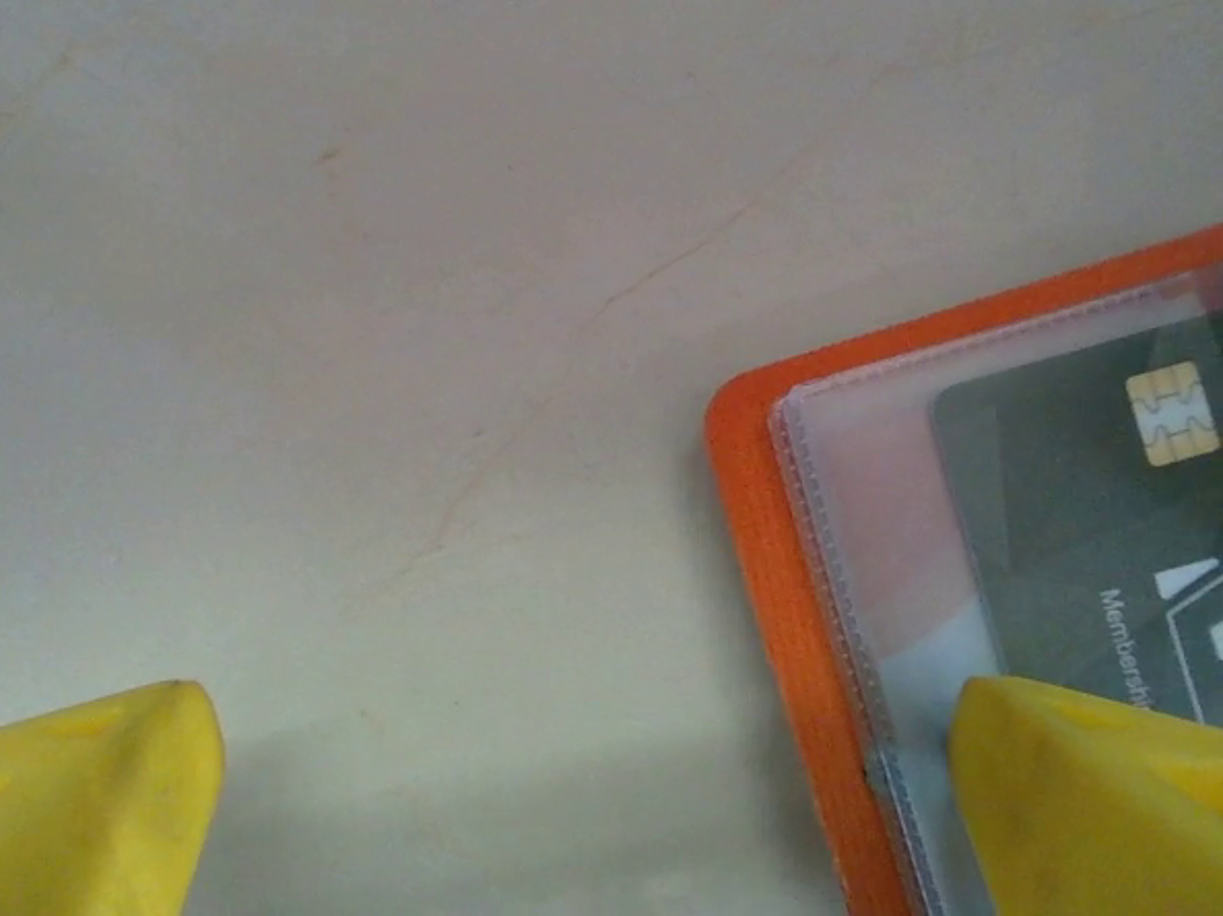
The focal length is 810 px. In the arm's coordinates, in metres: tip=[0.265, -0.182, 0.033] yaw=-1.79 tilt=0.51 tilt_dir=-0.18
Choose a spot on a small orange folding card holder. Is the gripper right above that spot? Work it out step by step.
Small orange folding card holder: pixel (885, 879)
Spot straight below the gripper: (584, 678)
Gap right in the picture ≈ 0.040 m
Gap up in the picture ≈ -0.026 m
Picture right, in the arm's axes = (cos(yaw), sin(yaw)) = (cos(-1.79), sin(-1.79)) = (-0.217, -0.976)
Picture up, in the arm's axes = (-sin(yaw), cos(yaw)) = (0.976, -0.217)
Move = gap right × picture right + gap up × picture up = 0.040 × (-0.217, -0.976) + (-0.026) × (0.976, -0.217) = (-0.034, -0.033) m
New position = tip + move = (0.265, -0.182) + (-0.034, -0.033) = (0.231, -0.215) m
Length of the move = √((-0.034)² + (-0.033)²) = 0.047 m
Lined up (within 0.02 m)? 0.047 ≥ 0.02, so no
